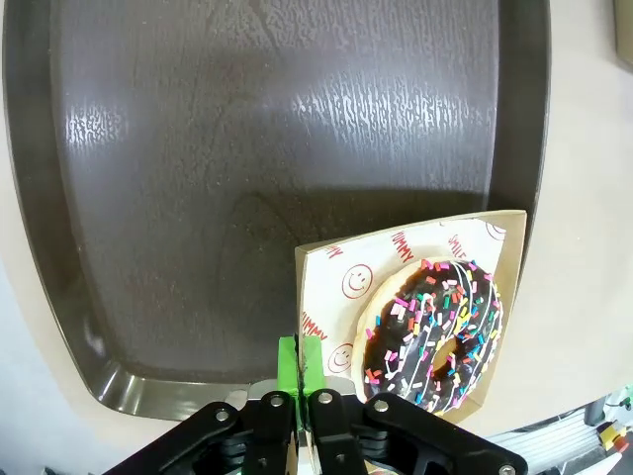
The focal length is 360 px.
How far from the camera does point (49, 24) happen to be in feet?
0.443

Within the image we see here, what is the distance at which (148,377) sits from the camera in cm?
23.9

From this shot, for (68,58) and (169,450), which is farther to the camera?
(68,58)

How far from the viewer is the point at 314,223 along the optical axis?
19.4 centimetres

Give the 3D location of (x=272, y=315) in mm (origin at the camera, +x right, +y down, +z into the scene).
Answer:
(-23, 44, 217)

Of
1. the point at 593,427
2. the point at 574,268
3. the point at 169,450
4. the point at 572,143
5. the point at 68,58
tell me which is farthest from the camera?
the point at 593,427

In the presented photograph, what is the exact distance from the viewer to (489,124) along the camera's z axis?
0.575 feet

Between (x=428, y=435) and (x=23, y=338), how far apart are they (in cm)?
31.0

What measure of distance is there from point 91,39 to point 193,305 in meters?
0.169

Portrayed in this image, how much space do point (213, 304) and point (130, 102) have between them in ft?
0.416

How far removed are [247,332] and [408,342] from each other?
107 mm

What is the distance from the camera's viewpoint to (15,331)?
8.76 inches

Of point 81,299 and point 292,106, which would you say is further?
point 81,299

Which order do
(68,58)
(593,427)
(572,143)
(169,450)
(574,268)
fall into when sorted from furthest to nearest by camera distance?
(593,427)
(574,268)
(572,143)
(68,58)
(169,450)

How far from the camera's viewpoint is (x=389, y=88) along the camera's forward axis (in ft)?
0.545

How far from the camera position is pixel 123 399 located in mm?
227

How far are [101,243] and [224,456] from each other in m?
0.159

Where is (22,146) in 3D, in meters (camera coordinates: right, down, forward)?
(-0.158, -0.054, 0.146)

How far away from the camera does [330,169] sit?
0.183m

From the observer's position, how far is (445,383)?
184mm

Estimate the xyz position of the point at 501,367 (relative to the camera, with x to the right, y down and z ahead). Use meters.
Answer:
(0.162, 0.104, 0.262)

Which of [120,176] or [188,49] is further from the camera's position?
[120,176]

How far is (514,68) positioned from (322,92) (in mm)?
107
